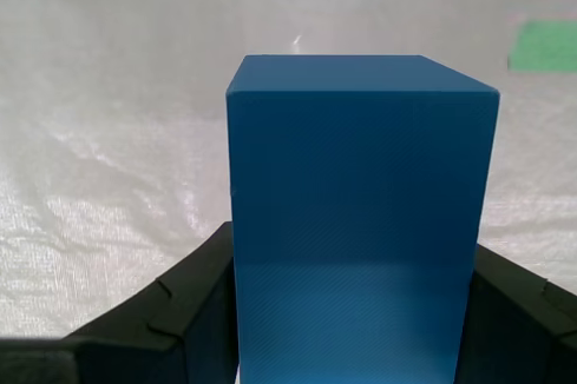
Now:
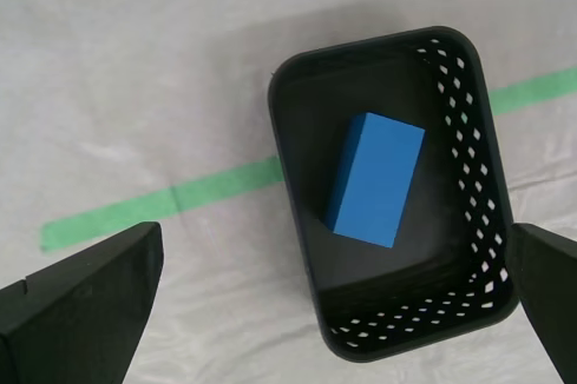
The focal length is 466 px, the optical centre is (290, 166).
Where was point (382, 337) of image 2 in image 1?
out of view
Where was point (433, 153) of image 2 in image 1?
out of view
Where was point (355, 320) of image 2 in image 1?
out of view
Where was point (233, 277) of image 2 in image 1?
out of view
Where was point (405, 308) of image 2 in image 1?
out of view
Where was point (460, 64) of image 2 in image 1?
out of view
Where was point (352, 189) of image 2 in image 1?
out of view
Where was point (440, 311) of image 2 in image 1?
out of view
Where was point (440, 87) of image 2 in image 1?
out of view
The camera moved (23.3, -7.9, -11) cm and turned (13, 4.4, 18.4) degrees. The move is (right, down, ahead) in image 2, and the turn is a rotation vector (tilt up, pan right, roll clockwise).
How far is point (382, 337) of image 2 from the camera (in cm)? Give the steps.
Match in image 1: out of view, so can't triangulate
Depth by eye ~ 30.7 cm
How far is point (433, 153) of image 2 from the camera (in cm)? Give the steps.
Match in image 1: out of view, so can't triangulate
Depth by eye ~ 34.6 cm
